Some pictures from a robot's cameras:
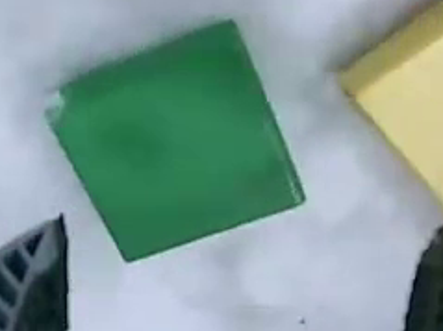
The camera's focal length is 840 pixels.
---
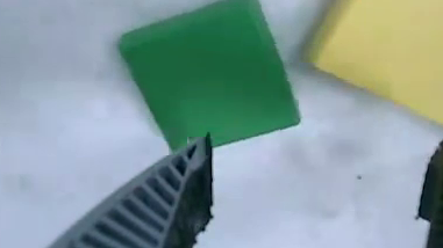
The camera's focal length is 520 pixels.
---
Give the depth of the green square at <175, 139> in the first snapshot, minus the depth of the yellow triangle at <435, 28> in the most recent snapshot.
2.1cm
